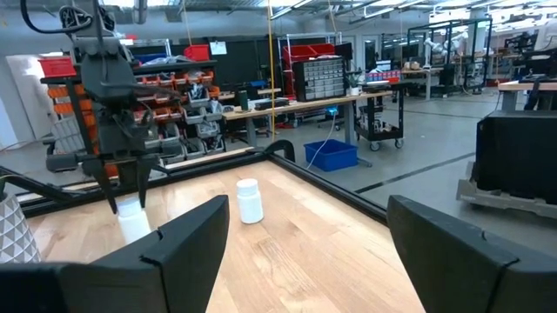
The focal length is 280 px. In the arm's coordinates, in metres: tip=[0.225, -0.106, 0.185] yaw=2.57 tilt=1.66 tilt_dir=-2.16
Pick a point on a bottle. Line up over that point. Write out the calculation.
Bottle: pixel (250, 205)
Going straight down, the gripper lands: below the picture
Offset right in the picture ≈ -0.075 m
Offset up in the picture ≈ 0.337 m
Picture right, in the arm's axes = (cos(yaw), sin(yaw)) = (cos(2.57), sin(2.57)) = (-0.841, 0.541)
Picture up, in the arm's axes = (-sin(yaw), cos(yaw)) = (-0.541, -0.841)
Move = offset right * picture right + offset up * picture up = -0.075 * (-0.841, 0.541) + 0.337 * (-0.541, -0.841) = (-0.119, -0.324) m
Goal = tip + move = (0.225, -0.106) + (-0.119, -0.324) = (0.106, -0.430) m
Length of the move = sqrt((-0.119)^2 + (-0.324)^2) = 0.345 m
Lined up already (within 0.02 m)? 0.345 >= 0.02, so no
